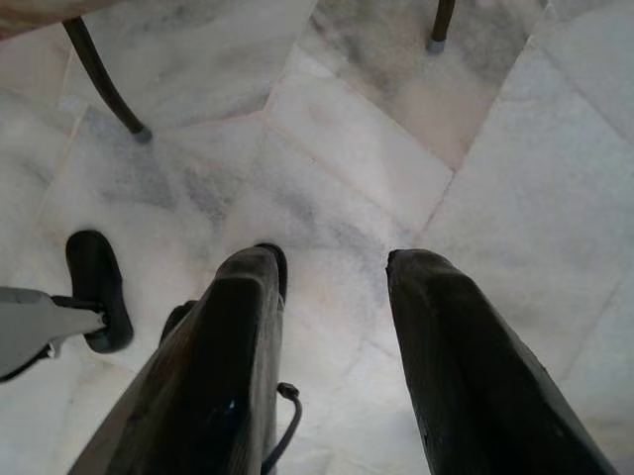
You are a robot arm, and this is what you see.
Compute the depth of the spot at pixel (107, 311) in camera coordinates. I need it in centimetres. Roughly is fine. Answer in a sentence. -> Relative to the camera, the spot at pixel (107, 311) sits at a depth of 62 centimetres.
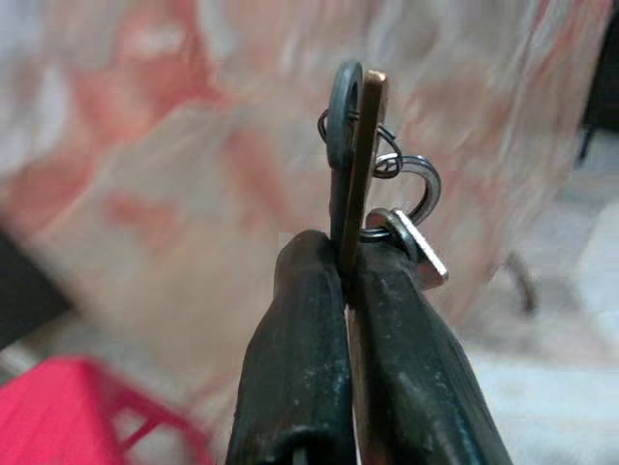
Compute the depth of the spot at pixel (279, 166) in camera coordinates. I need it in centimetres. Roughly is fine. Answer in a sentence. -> Relative to the camera, the spot at pixel (279, 166) sits at a depth of 27 centimetres.
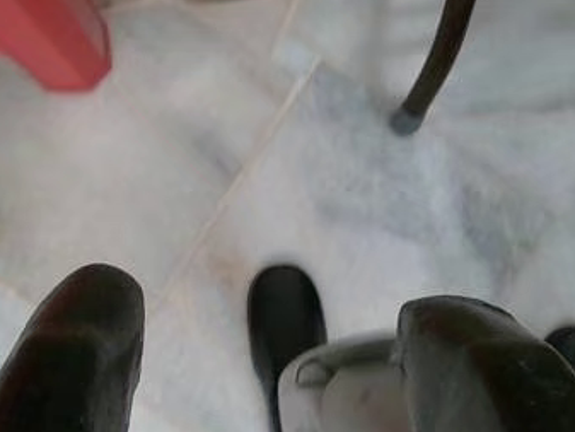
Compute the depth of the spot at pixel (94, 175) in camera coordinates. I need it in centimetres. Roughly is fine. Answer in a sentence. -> Relative to the camera, the spot at pixel (94, 175) sits at a depth of 64 centimetres.
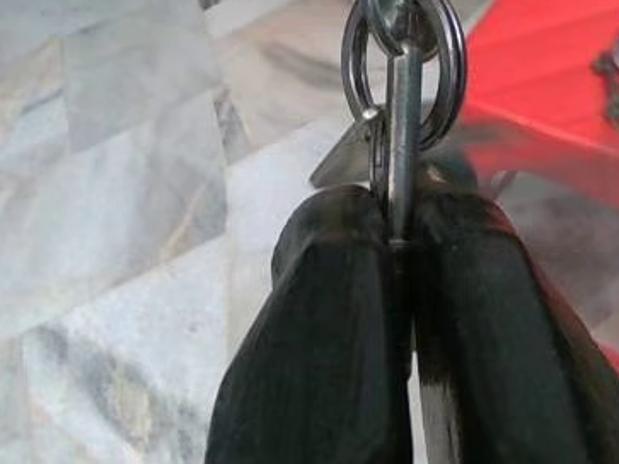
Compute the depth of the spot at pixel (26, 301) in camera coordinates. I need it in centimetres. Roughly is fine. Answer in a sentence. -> Relative to the camera, the spot at pixel (26, 301) sits at a depth of 116 centimetres.
